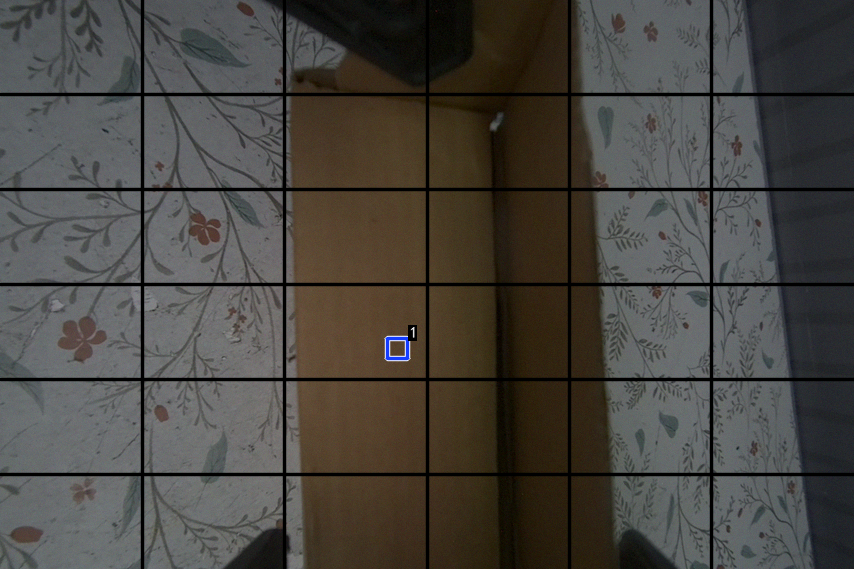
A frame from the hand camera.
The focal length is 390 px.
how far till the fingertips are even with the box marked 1 22 millimeters
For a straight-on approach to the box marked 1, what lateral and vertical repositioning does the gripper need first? 15 millimeters to the left, then 40 millimeters up
